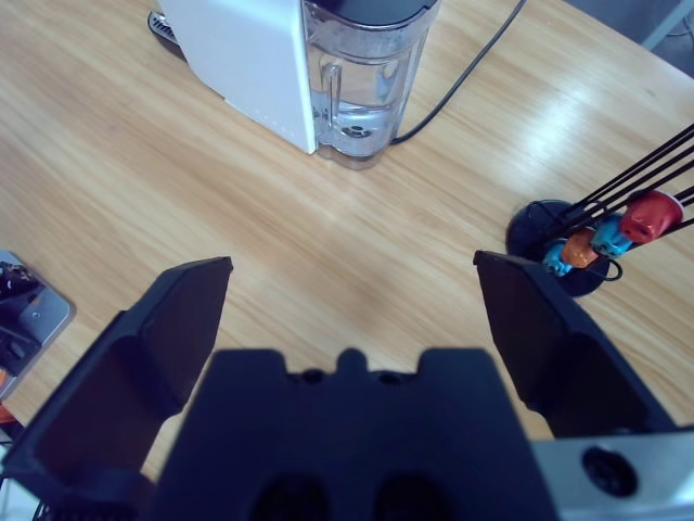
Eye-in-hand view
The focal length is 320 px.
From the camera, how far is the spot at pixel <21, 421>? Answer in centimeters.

28.2cm.

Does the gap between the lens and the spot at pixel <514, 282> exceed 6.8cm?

Yes.

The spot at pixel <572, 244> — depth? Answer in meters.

Looks like 0.283m.

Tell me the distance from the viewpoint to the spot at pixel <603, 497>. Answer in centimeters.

4.1cm from the camera.

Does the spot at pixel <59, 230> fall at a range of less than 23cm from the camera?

No.

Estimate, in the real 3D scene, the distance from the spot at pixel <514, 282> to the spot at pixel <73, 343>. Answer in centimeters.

Roughly 38.2cm.

